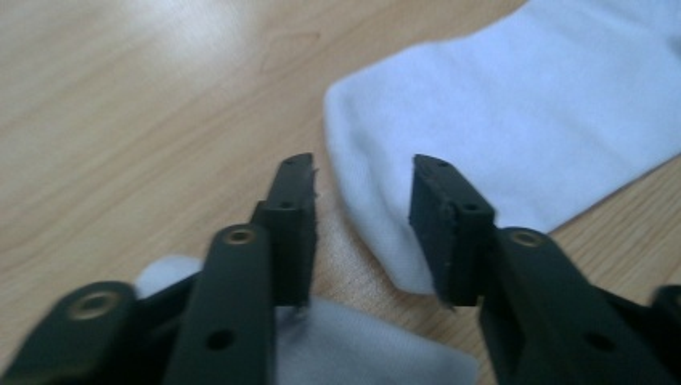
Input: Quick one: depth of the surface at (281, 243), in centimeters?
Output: Estimated at 7.9 cm.
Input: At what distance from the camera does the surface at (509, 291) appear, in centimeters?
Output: It's 6.5 cm away.
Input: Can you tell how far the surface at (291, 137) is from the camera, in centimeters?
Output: Around 13.5 cm.
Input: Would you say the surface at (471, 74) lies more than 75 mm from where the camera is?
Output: yes
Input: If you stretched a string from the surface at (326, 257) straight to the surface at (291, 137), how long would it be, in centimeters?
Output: Best guess: 4.9 cm.
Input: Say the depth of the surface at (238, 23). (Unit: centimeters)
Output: The depth is 15.9 cm.
